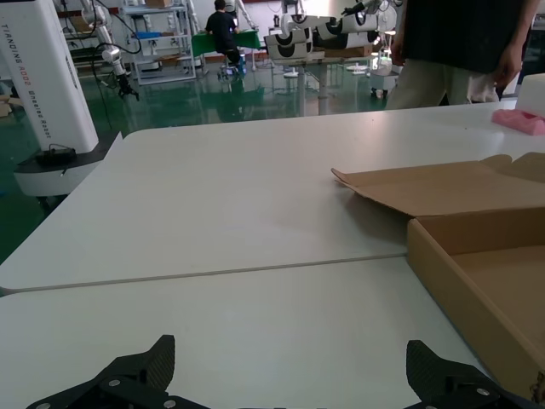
camera to the point at (253, 18) distance pls
Report lengths in mm. Answer: 5031 millimetres
Judging by depth only, is the point at (485, 84) nearer to the viewer than the point at (88, 342)? Answer yes or no. Answer: No
which one closer to camera, the point at (48, 275) or the point at (131, 341)? Answer: The point at (131, 341)
What's the range from the camera to the point at (519, 17) in mm? Answer: 1096 millimetres
Does the point at (148, 40) lie beyond 10000 millimetres of the camera? Answer yes or no. Answer: No
how far apart the point at (48, 275) and the point at (148, 40)
Report lengths in mm. Answer: 5522 millimetres
What is the direct line distance between the point at (253, 18) and the point at (131, 341) in mm? Answer: 5559 millimetres
